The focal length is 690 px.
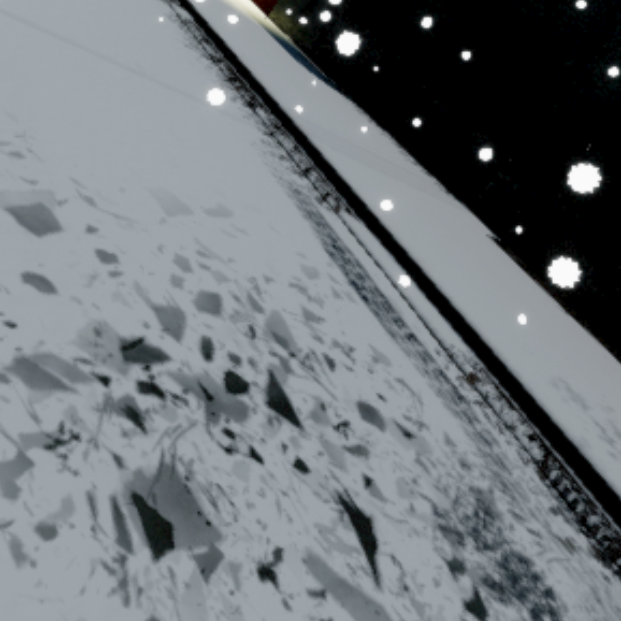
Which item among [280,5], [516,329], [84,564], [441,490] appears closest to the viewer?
[84,564]

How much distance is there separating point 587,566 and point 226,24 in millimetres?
11878

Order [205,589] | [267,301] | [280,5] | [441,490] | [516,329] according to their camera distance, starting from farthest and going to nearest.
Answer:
[280,5] > [516,329] > [267,301] > [441,490] > [205,589]

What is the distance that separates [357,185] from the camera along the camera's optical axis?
9285 millimetres

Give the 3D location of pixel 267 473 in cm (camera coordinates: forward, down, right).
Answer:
(407, 85, -26)

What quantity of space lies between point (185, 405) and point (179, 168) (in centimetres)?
334

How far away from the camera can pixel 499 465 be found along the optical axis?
608 cm

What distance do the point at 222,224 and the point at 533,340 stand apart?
169 inches

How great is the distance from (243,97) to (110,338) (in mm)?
7459

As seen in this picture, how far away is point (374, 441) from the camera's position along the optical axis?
509cm

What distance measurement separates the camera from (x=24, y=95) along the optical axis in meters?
5.70

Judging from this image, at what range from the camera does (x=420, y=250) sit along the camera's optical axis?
865 cm

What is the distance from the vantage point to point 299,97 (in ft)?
39.6

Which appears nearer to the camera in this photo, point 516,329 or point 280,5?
point 516,329

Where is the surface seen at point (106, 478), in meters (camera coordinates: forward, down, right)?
(3.30, 0.73, -0.95)

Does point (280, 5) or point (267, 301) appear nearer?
point (267, 301)

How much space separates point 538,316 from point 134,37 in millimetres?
6929

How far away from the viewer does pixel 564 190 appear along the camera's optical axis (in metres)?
12.2

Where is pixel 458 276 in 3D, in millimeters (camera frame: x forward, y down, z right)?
(8892, -512, 1808)

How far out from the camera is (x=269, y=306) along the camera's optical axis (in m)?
5.65

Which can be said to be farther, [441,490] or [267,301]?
[267,301]

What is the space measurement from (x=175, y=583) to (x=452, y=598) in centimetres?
185

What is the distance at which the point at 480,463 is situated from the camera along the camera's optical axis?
5.89 m
